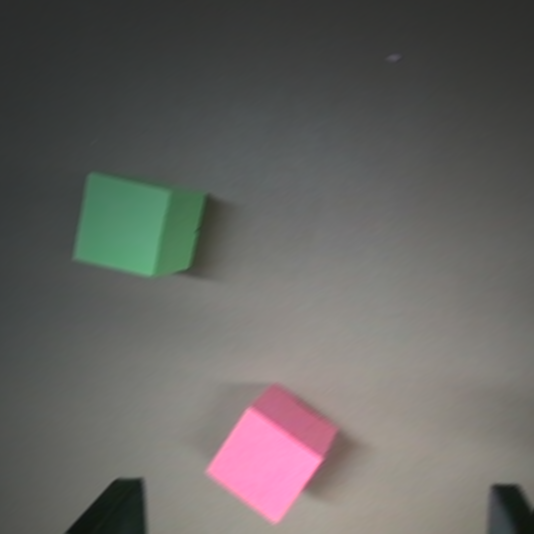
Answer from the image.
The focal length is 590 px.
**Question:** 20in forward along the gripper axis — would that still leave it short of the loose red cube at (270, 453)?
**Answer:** no

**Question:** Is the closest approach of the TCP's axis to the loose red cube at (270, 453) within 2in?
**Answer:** no

